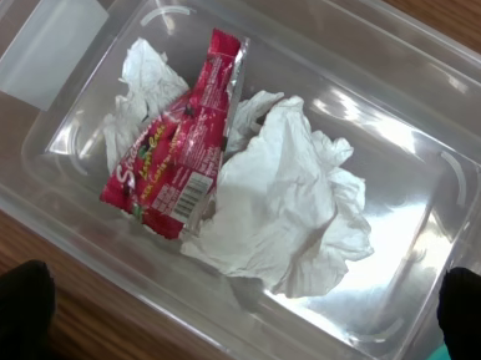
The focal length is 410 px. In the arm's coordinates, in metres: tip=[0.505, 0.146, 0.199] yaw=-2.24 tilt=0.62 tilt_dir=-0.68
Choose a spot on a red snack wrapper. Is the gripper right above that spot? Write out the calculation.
Red snack wrapper: at (162, 182)
Where the gripper would land: (242, 236)
Offset right in the image ~ -0.052 m
Offset up in the image ~ 0.034 m
Image right, in the arm's axes = (cos(yaw), sin(yaw)) = (cos(-2.24), sin(-2.24)) = (-0.620, -0.784)
Image up, in the arm's axes = (-sin(yaw), cos(yaw)) = (0.784, -0.620)
Move = offset right * image right + offset up * image up = -0.052 * (-0.620, -0.784) + 0.034 * (0.784, -0.620) = (0.059, 0.020) m
New position = tip + move = (0.505, 0.146) + (0.059, 0.020) = (0.564, 0.166) m
Length of the move = sqrt(0.059**2 + 0.020**2) = 0.062 m
Lined up (within 0.02 m)? 0.062 >= 0.02, so no
